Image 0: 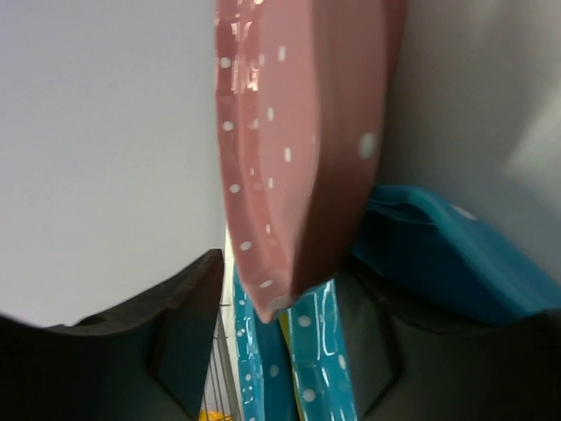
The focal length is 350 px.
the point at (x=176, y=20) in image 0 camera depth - 42.6 cm
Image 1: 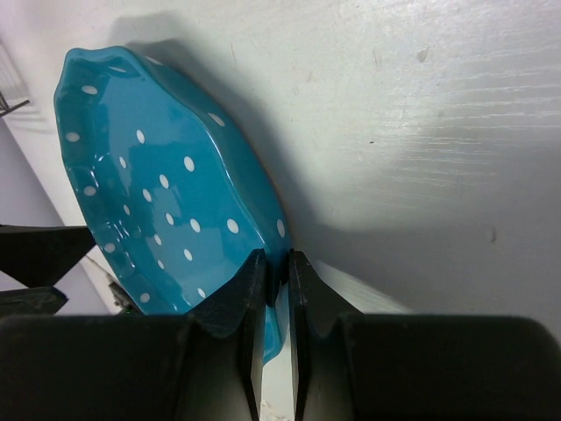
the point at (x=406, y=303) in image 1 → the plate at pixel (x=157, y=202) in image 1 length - 15.6 cm
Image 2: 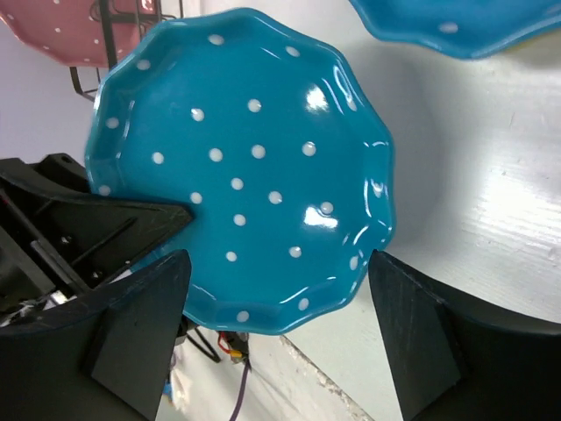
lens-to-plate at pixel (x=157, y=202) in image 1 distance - 21.5 cm
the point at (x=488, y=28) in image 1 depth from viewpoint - 7.1 cm
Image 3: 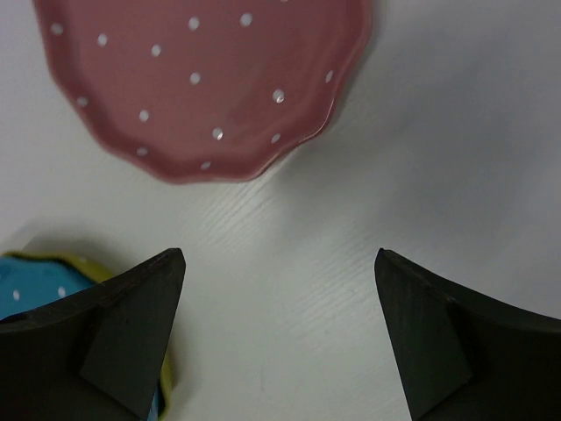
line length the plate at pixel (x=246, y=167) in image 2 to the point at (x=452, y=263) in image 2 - 14.2 cm
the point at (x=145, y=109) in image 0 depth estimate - 46.6 cm
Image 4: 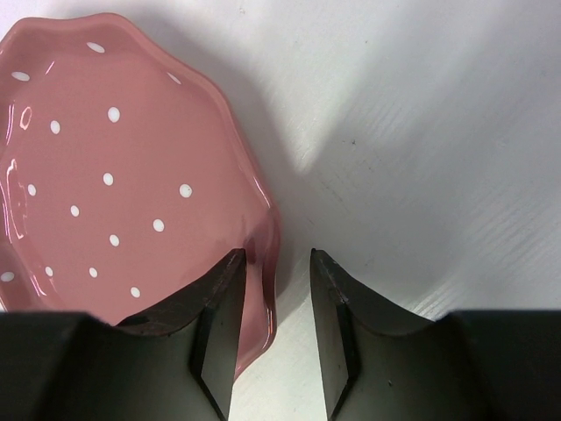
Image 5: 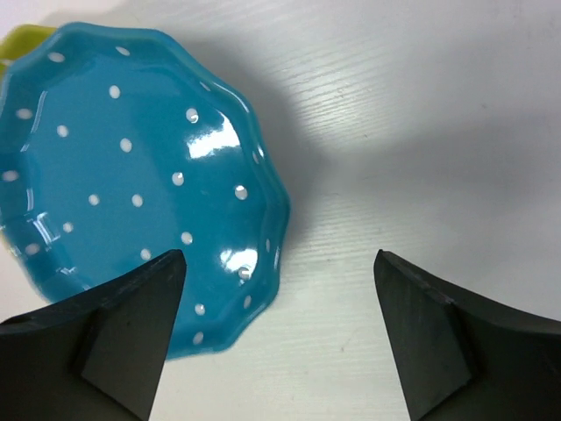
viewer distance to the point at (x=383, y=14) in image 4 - 11.5 cm
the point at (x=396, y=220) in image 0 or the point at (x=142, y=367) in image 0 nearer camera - the point at (x=142, y=367) in image 0
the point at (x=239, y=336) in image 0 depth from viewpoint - 39.3 cm
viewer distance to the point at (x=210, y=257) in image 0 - 13.2 cm
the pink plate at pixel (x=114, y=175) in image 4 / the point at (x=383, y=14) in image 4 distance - 13.0 cm
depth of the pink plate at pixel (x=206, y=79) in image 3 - 20.6 cm
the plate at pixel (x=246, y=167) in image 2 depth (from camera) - 21.0 cm
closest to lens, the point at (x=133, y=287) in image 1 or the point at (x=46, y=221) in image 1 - the point at (x=133, y=287) in image 1
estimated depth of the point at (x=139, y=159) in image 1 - 20.5 cm
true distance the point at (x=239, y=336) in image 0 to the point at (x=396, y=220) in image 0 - 31.5 cm
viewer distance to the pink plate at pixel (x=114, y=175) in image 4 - 15.9 cm
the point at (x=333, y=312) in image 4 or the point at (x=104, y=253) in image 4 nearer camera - the point at (x=333, y=312) in image 4
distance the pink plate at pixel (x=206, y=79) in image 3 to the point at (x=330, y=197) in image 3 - 10.3 cm
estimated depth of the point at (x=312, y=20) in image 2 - 26.3 cm
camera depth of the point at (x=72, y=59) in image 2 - 47.3 cm
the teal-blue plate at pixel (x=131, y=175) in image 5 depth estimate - 20.3 cm
